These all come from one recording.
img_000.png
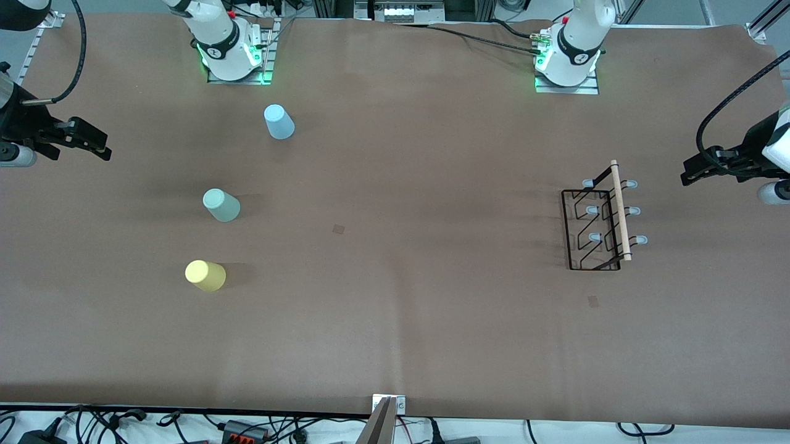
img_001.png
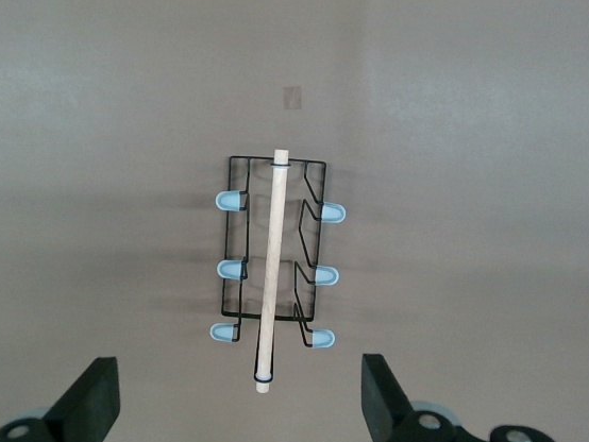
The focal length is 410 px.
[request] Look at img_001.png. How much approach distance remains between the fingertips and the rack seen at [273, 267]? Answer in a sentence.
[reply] I'd say 9.6 inches.
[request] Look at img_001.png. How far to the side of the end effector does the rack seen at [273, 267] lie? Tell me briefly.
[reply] Something like 0.6 inches to the right.
